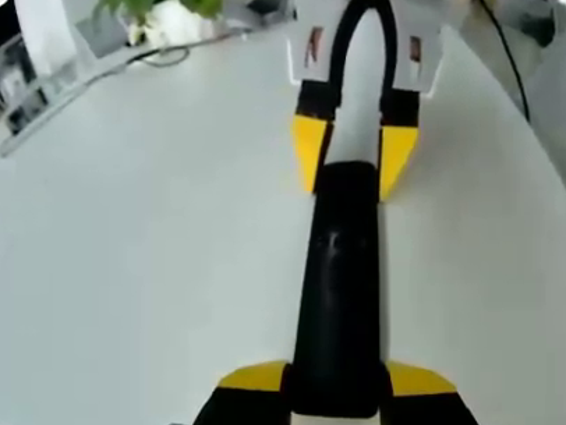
From the viewpoint of this photo, the long black remote control @ (339, 276) is 13 centimetres away.
From the lens, the white table @ (116, 276) is about 19 centimetres away.
The image puts the point at (241, 272) at a depth of 17 centimetres.
